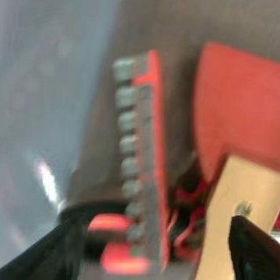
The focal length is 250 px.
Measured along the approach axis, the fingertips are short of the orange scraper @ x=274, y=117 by 4.1 centimetres.
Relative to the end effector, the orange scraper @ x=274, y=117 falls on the right.
